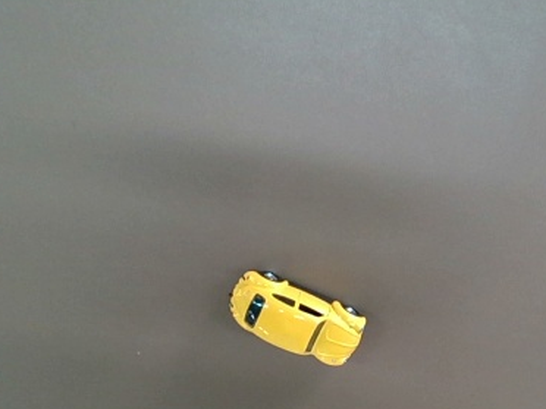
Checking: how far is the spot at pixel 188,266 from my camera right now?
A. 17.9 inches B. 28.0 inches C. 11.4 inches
A.
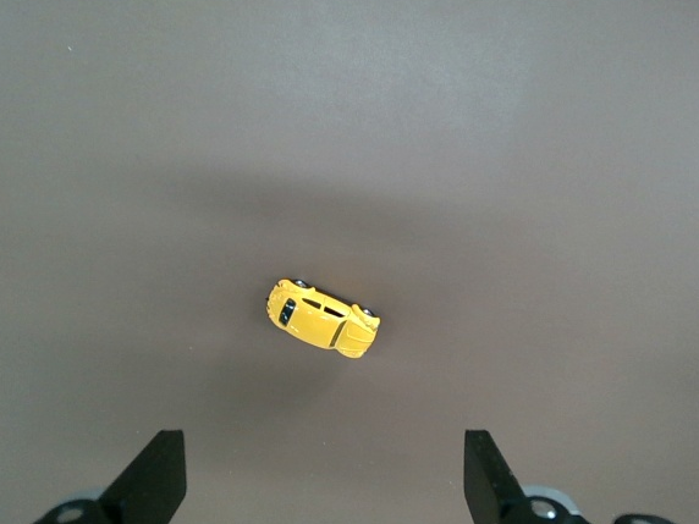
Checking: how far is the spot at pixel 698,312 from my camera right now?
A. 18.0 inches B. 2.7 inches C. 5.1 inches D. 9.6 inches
A.
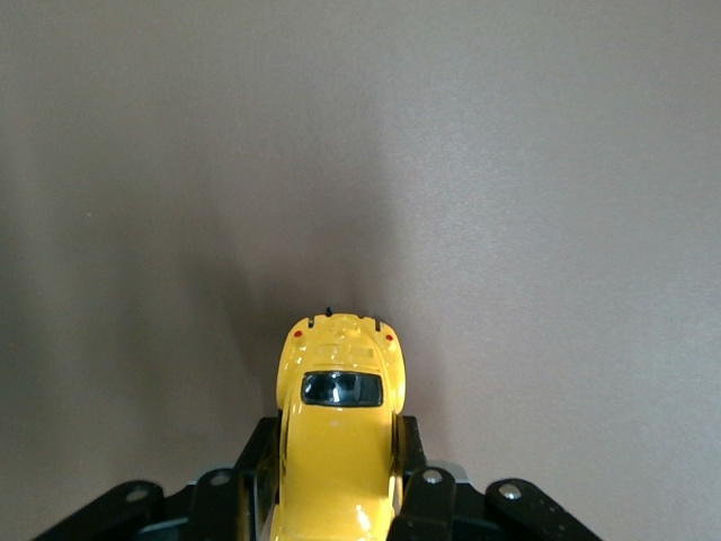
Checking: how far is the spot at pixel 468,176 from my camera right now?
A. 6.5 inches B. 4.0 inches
A.
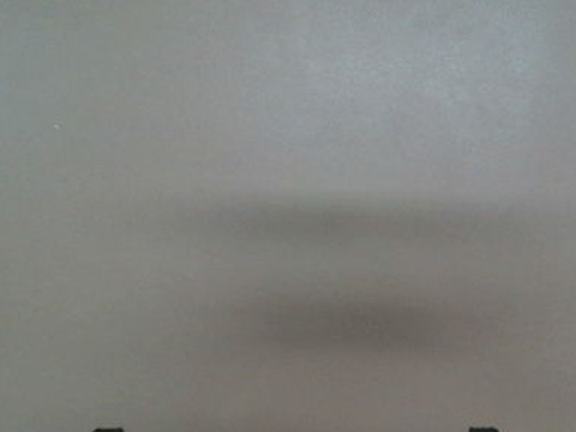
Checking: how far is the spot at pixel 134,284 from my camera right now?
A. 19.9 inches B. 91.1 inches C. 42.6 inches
A.
